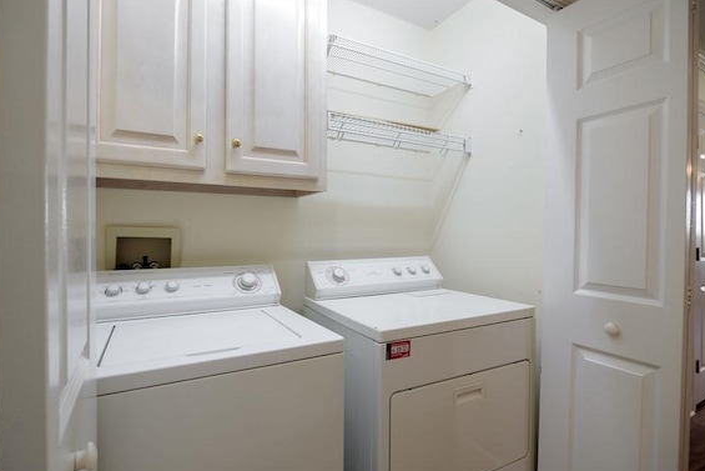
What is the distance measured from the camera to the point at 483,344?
4.64 ft

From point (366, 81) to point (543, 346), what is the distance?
5.74ft

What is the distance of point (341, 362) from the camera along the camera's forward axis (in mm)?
1097

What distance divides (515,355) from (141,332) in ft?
4.94

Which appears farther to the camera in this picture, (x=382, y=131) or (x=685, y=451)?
(x=382, y=131)

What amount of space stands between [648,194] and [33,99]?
1.56m

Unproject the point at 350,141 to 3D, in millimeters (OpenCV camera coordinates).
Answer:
(-19, -540, 1945)

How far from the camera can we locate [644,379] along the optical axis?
3.90ft

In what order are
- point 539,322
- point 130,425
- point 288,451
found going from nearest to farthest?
1. point 130,425
2. point 288,451
3. point 539,322

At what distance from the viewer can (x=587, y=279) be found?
1.35 meters

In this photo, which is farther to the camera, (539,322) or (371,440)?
(539,322)

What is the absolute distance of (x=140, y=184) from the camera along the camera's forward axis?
142 centimetres

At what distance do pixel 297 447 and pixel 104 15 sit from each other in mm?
1548

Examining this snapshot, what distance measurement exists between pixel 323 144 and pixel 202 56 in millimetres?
588

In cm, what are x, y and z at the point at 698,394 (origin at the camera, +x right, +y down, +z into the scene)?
(178, 82, 180)

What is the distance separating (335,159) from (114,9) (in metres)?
1.20

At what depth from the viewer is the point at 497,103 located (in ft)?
6.45

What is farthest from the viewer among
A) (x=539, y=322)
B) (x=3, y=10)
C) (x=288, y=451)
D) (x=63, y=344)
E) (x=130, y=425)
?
(x=539, y=322)

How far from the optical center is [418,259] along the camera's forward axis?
214 centimetres

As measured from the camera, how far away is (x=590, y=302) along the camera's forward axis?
1.33 metres

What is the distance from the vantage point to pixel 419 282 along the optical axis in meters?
2.02

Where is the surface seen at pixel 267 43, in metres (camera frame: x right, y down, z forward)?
(-0.36, -0.81, 1.41)

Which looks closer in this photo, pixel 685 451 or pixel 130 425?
pixel 130 425
